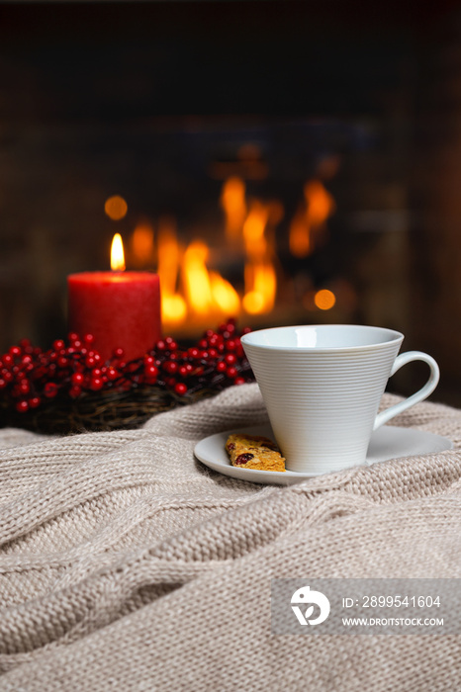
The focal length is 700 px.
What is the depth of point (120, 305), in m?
0.769
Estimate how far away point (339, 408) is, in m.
0.531
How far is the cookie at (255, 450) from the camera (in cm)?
53.5
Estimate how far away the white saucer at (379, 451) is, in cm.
56.4
